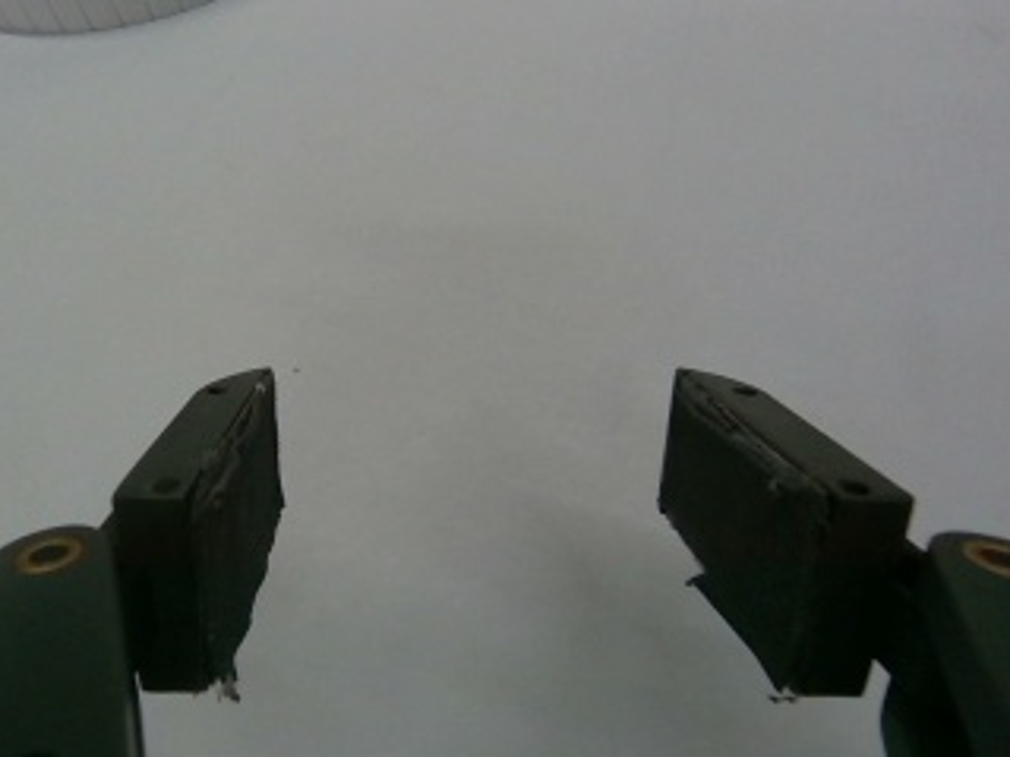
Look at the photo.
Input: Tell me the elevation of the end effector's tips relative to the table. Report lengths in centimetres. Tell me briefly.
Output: To bring its tips level with the table, the hand must descend 2.9 centimeters.
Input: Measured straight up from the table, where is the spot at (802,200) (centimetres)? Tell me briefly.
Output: Measured up from the table, the spot at (802,200) is at 0.0 centimeters.
